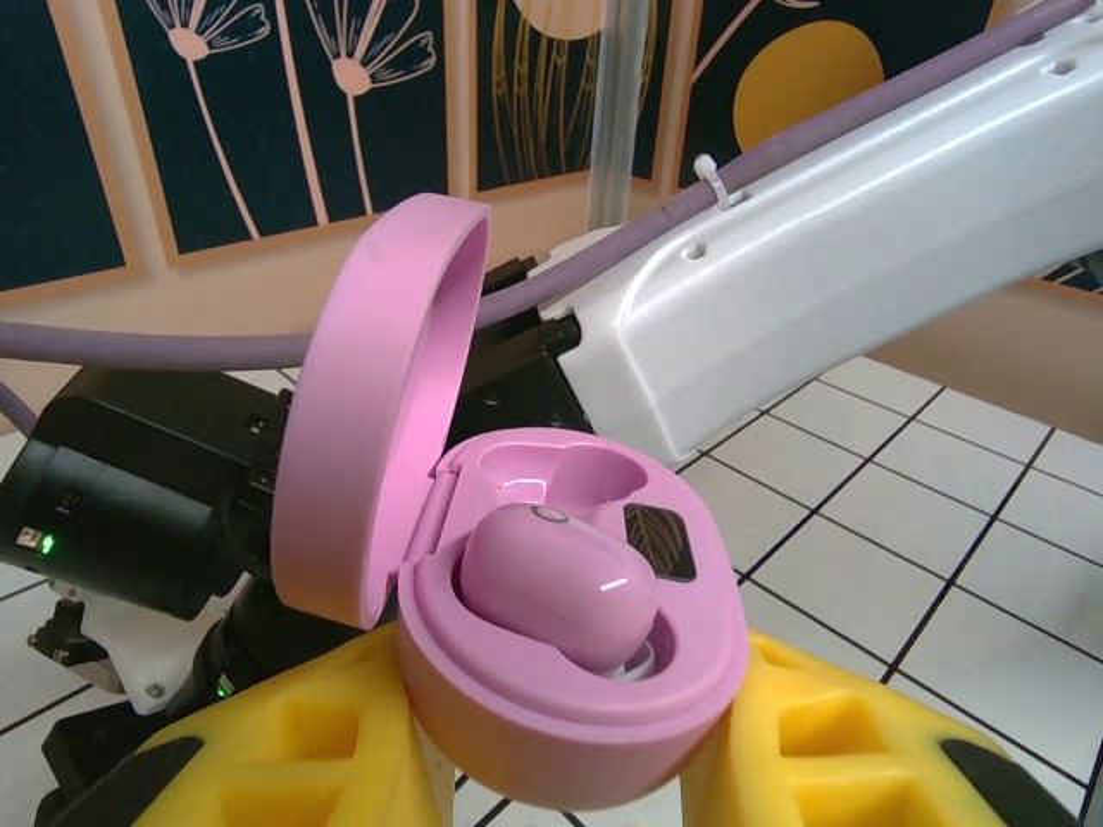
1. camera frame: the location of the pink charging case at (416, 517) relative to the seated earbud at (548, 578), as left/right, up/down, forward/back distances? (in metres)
left: 0.017, up: 0.003, forward: 0.020
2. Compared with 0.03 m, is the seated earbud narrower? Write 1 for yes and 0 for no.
1
